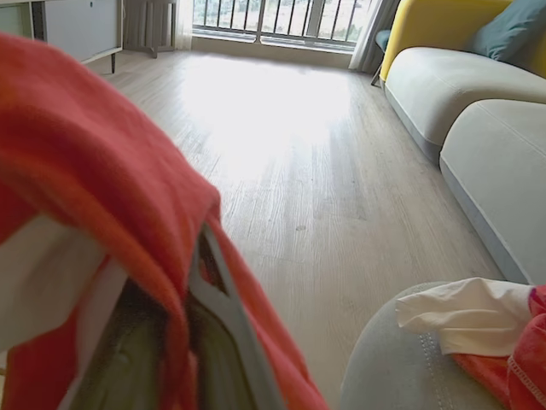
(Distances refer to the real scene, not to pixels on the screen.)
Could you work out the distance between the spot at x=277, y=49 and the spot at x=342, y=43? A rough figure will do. About 24 inches.
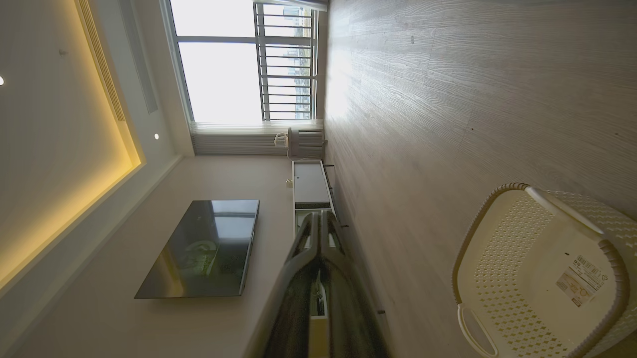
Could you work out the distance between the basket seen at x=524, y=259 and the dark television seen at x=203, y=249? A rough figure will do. About 92 inches.
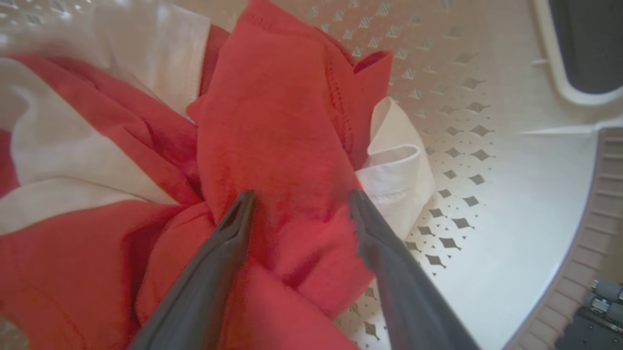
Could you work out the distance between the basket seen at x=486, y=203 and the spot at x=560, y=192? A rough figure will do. About 1 inch.
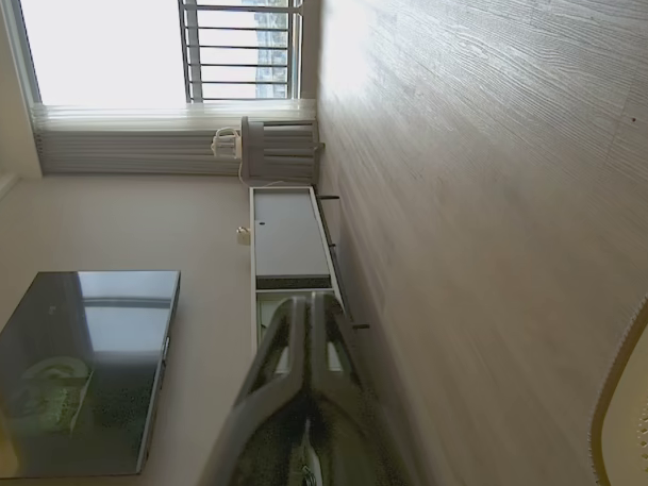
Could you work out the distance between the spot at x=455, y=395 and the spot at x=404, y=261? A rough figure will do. About 20 inches.
